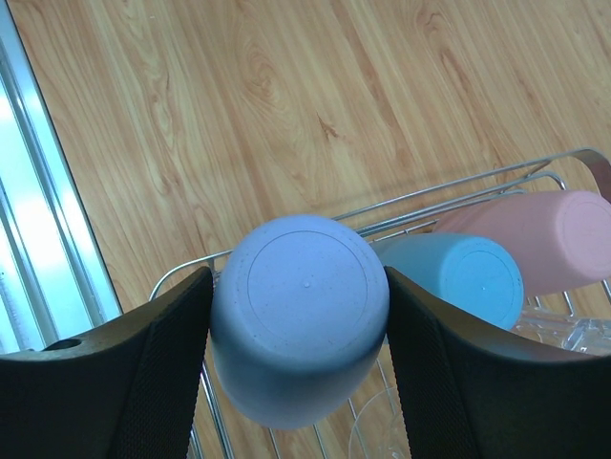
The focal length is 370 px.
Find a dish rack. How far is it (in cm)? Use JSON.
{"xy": [425, 217], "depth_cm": 32.9}
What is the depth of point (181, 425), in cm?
10.4
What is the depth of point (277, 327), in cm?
10.8
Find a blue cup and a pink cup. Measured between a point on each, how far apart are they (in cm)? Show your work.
Blue cup: pixel (470, 272), depth ≈ 18.2 cm
Pink cup: pixel (555, 233), depth ≈ 20.2 cm
Difference in the image plane ≈ 5.9 cm
Depth difference = 20.2 - 18.2 = 2.0 cm
Total distance = √(difference in the image plane² + depth difference²) = √(5.9² + 2.0²) = 6.2 cm
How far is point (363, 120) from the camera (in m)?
0.336
